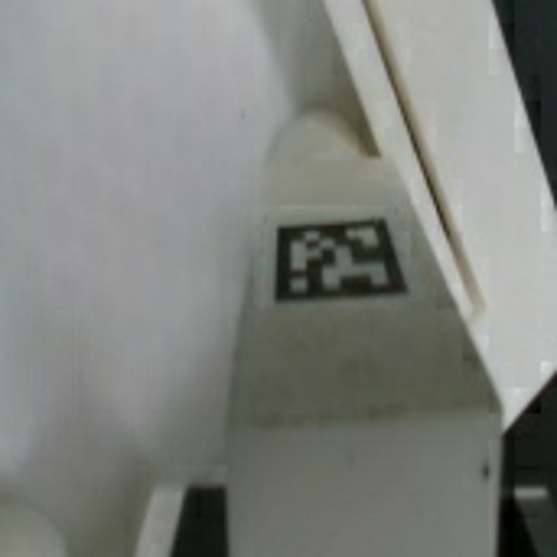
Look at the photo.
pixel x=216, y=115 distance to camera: 139 mm
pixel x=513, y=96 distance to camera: 113 mm
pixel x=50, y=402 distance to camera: 157 mm
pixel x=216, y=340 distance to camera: 153 mm
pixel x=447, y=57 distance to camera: 111 mm
